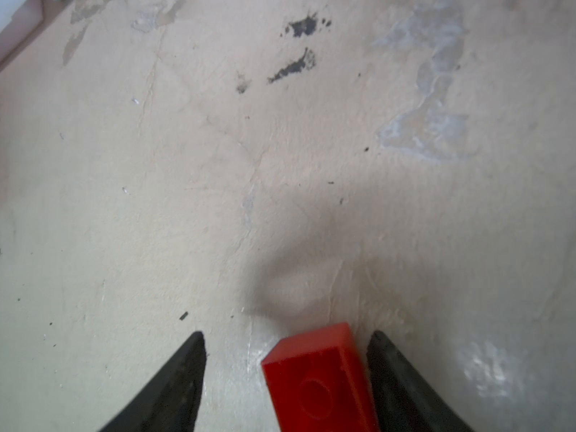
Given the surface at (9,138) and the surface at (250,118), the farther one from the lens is the surface at (9,138).
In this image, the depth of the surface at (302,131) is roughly 11 cm.
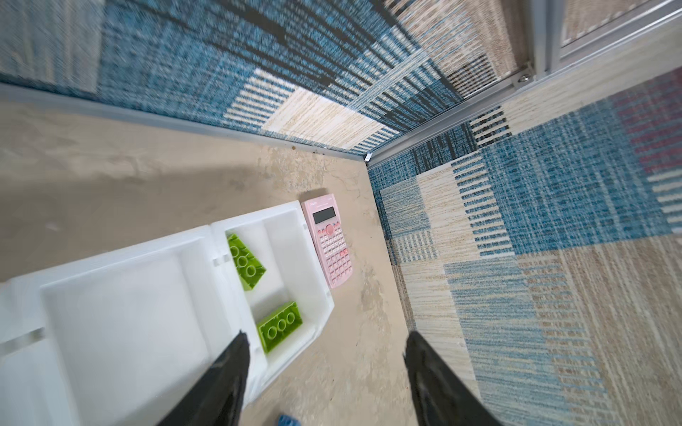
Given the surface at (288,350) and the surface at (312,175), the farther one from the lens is the surface at (312,175).
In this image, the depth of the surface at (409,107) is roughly 49 cm.
